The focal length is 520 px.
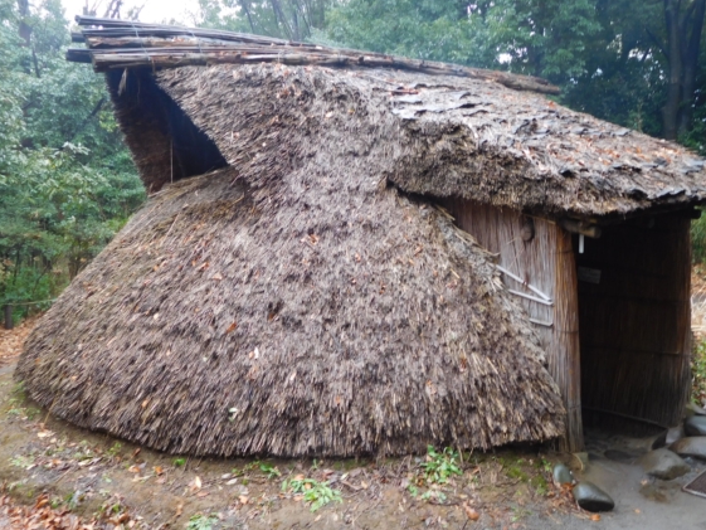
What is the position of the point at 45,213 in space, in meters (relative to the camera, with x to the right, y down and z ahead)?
(-6.66, -1.12, 11.27)

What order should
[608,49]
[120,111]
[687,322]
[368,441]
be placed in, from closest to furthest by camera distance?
1. [368,441]
2. [687,322]
3. [120,111]
4. [608,49]

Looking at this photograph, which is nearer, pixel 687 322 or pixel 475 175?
pixel 475 175

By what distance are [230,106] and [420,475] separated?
15.1 feet

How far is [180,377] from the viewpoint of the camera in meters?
4.43

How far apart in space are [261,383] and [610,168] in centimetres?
342

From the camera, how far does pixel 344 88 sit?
616 cm

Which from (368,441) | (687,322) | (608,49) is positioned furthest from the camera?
(608,49)

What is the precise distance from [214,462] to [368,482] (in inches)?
50.2

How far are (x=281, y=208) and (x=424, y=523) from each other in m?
3.15

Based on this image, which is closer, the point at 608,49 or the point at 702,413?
the point at 702,413

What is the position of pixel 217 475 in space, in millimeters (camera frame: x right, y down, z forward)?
(-1092, 1688, 4175)

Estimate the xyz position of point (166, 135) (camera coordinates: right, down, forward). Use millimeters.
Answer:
(-2879, -2002, 8074)

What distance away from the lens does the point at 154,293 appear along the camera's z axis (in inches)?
203

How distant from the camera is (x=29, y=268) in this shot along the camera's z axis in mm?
12097

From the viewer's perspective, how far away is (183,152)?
809cm

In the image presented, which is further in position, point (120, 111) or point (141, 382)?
point (120, 111)

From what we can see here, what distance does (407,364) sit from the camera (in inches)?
170

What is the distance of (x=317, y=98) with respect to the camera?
6159 mm

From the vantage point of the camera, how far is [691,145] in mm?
14994

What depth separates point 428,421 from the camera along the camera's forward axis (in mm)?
4234

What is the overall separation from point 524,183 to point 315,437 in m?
2.67

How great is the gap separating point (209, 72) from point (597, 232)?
16.4ft
